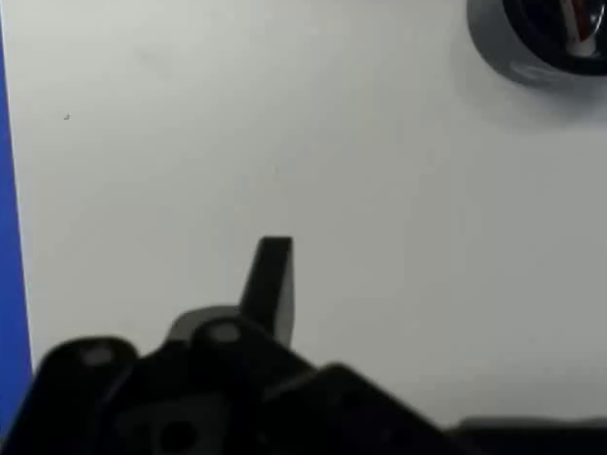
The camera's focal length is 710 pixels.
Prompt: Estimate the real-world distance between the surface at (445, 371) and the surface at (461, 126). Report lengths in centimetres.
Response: About 16.2cm.

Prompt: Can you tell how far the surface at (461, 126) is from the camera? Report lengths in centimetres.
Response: About 45.2cm.

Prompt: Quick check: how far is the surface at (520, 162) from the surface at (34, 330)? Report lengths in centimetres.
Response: About 32.8cm.

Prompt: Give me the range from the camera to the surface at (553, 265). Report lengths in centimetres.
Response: About 46.3cm.

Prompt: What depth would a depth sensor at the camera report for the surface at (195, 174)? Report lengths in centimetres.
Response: About 45.2cm.

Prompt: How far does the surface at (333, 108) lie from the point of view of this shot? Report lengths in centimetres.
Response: About 44.9cm.

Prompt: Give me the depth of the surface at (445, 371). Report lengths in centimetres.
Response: About 46.9cm.

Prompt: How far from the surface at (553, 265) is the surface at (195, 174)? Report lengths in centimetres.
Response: About 24.1cm.

